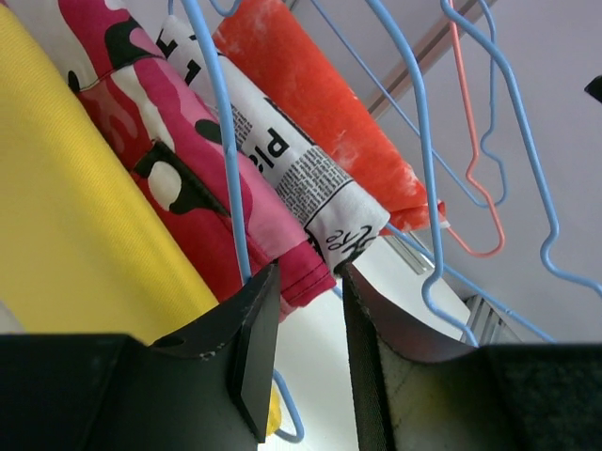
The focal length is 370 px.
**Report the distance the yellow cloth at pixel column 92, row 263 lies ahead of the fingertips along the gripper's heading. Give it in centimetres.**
In the gripper's forward direction, the gap from the tips to the yellow cloth measures 2.0 cm.

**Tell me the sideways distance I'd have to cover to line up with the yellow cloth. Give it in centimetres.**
Measured left/right from the fingertips, the yellow cloth sits 10.7 cm left.

